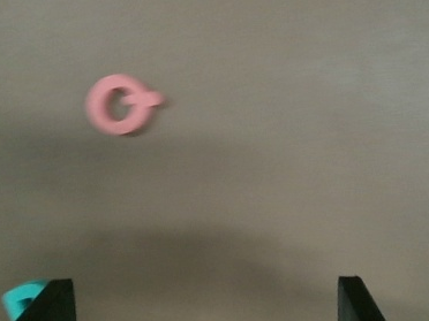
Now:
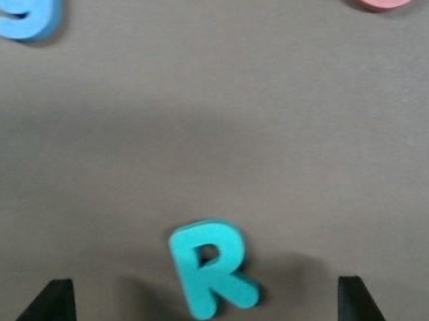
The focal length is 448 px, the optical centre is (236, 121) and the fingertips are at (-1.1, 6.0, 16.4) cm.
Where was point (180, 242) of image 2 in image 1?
[10, 297]
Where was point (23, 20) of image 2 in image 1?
out of view
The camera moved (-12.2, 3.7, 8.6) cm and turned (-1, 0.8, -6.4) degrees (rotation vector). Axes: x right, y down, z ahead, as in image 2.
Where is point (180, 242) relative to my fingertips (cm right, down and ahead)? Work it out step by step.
Match in image 1: (10, 297)
Lens distortion: small
Corrected for the turn = (10, 297) rotated by (1, -0.8, 6.4) degrees = (-14, 263)
Parallax in x = -14 − 180 = -194 px
Pixels from centre = -14 − 236 = -250 px
Depth = (focal length × move right − pixels from centre × move ahead) / parallax = (448 × (-12.2) − (-250) × 8.6) / (-194) = (-5465.6 − (-2150)) / (-194) = -3315.6 / (-194) = 17.1 cm
Right of the camera = (x − centre x) × depth / focal length = (180 − 236) × 17.1 / 448 = -2.1 cm
Down from the camera = (y − centre y) × depth / focal length = (242 − 121) × 17.1 / 448 = 4.6 cm
From the fingertips = (right, down, depth) − fingertips = (-2.1, 4.6, 17.1) − (-1.1, 6.0, 16.4) = (-1.0, -1.4, 0.7) cm
Between the fingers? maybe
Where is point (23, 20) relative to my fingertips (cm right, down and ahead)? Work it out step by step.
Match in image 1: out of view, so can't triangulate
Depth ≈ 17.0 cm
Right of the camera = (x − centre x) × depth / focal length = (23 − 236) × 17.0 / 448 = -8.1 cm
Down from the camera = (y − centre y) × depth / focal length = (20 − 121) × 17.0 / 448 = -3.8 cm
From the fingertips = (right, down, depth) − fingertips = (-8.1, -3.8, 17.0) − (-1.1, 6.0, 16.4) = (-7.0, -9.8, 0.6) cm
Between the fingers? no
